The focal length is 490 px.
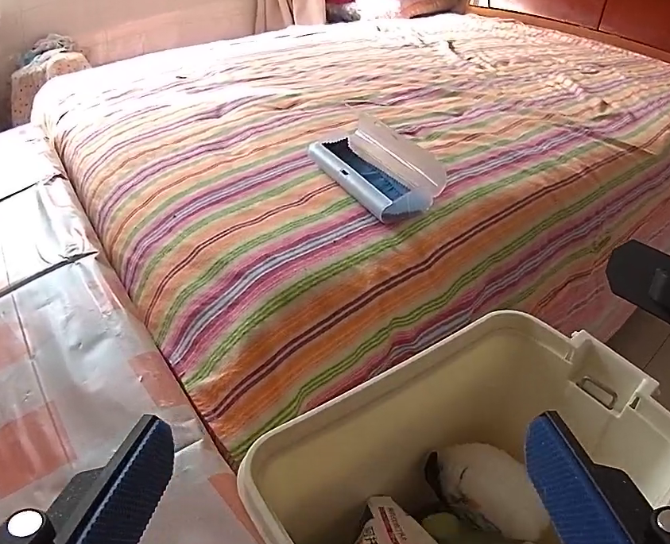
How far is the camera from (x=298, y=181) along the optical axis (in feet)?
1.584

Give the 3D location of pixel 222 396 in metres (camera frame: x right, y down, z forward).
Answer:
(-0.073, 0.080, 0.304)

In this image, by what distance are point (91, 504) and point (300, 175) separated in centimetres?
44.0

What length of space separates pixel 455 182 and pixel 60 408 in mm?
398

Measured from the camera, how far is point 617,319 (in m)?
0.762

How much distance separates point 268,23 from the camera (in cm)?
260.8

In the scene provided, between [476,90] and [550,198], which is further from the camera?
[476,90]

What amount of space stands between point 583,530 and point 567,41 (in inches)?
75.88

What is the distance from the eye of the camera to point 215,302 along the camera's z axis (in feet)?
1.165

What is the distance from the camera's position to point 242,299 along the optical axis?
13.70 inches

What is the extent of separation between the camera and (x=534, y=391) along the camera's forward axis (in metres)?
0.312

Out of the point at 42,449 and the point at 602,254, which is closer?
the point at 42,449

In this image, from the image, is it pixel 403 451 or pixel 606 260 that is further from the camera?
pixel 606 260

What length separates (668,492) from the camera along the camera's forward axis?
19.7 centimetres

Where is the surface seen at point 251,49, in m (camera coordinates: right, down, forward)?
(-0.224, -0.595, 1.204)

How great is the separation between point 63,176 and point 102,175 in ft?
0.189

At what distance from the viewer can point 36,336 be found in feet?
1.031

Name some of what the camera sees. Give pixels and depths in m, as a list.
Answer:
- open blue-and-white case (376, 165): 0.486 m
- cream bin (646, 447): 0.241 m
- striped bed (292, 287): 0.346 m
